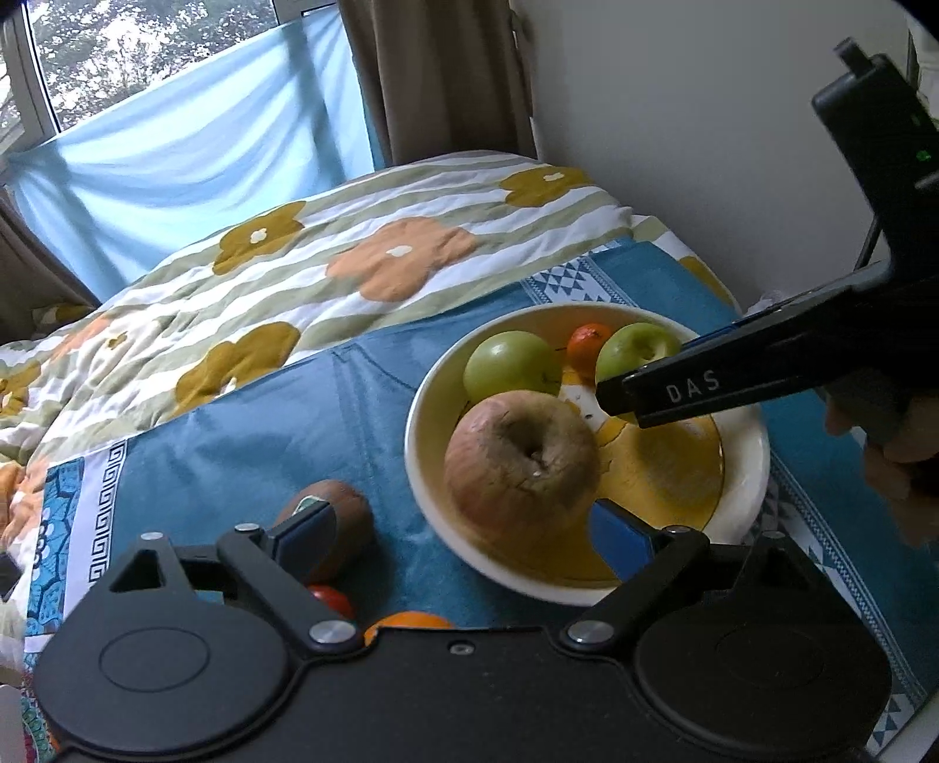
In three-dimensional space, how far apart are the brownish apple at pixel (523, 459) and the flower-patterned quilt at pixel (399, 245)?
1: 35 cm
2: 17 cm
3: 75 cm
3
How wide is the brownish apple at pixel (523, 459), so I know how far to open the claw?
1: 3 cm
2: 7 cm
2
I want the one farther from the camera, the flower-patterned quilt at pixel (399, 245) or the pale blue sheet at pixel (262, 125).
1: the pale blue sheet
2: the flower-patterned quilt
1
